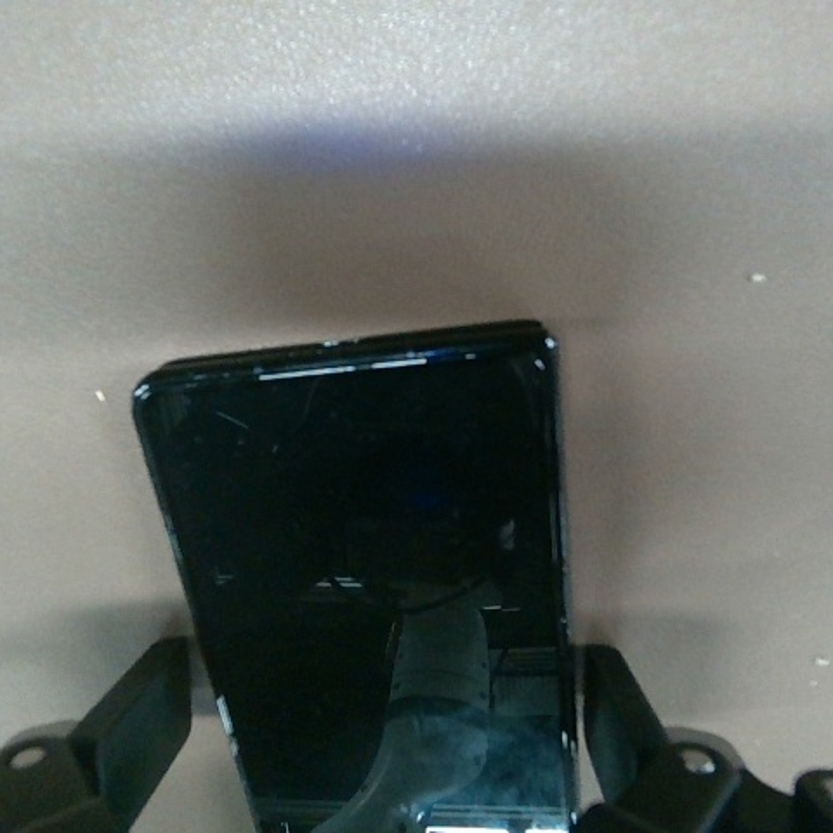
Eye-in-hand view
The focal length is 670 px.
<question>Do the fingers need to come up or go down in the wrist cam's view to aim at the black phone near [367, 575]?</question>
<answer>I'd say up.</answer>
